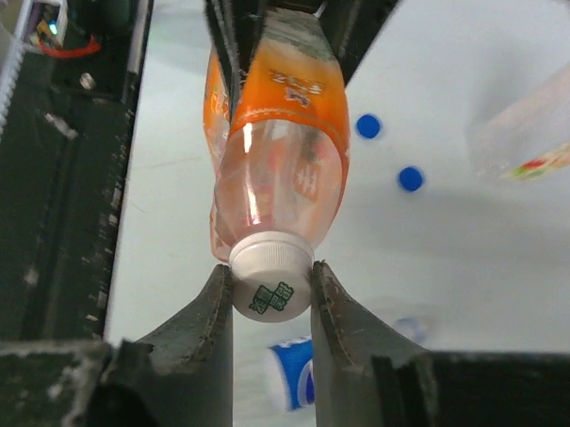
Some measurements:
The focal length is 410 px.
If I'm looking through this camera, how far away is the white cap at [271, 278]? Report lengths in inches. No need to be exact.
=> 5in
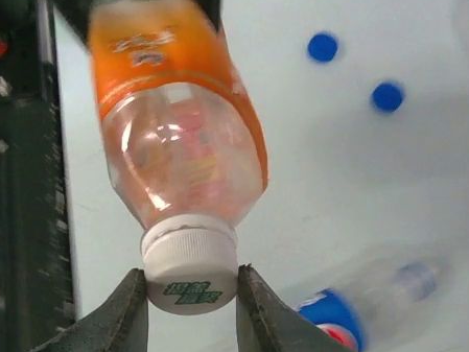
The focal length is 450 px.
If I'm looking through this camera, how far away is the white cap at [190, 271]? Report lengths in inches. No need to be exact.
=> 5in
